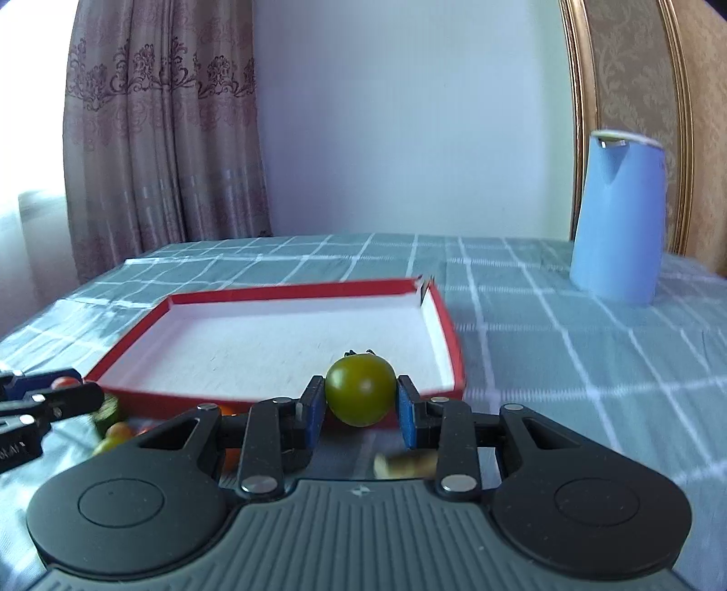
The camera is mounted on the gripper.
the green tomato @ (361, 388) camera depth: 13 cm
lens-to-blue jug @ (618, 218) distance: 35 cm
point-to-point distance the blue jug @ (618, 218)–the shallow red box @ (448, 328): 30 cm
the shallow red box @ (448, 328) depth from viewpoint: 29 cm
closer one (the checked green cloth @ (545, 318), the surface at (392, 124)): the checked green cloth @ (545, 318)
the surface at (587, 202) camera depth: 40 cm
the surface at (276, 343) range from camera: 34 cm
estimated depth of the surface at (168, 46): 80 cm
